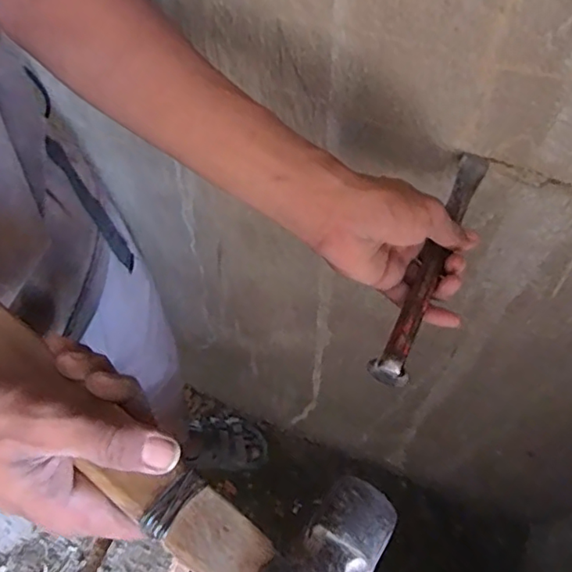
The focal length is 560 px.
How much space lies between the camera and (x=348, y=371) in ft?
2.918

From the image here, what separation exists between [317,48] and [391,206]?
0.540 ft

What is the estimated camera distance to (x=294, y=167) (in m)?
0.349

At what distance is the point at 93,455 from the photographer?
0.246 metres

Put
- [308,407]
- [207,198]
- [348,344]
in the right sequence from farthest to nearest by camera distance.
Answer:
[308,407] → [348,344] → [207,198]

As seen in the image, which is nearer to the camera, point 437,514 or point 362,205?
point 362,205

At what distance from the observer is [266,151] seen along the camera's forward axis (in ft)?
1.157

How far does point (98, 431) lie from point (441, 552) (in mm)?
1151

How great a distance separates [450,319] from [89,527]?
0.258 m

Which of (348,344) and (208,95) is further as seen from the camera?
(348,344)

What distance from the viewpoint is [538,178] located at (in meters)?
0.446

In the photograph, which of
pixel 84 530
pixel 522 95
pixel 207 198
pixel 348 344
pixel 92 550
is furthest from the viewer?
pixel 348 344

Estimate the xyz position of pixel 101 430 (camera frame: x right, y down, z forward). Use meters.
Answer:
(-0.081, 0.064, 0.245)

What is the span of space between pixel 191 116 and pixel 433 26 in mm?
174

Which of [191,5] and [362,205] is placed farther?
[191,5]

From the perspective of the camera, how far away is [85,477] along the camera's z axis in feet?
0.851

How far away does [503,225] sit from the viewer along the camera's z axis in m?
0.502

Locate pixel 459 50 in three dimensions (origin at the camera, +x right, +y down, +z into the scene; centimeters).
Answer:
(12.0, -16.2, 38.4)

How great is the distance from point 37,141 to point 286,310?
0.453 meters

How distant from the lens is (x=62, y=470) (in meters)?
0.251

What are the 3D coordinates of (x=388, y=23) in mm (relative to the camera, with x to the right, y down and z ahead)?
(72, -183, 389)

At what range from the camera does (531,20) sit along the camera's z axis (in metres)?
0.351

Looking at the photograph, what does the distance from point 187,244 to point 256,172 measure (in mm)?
455
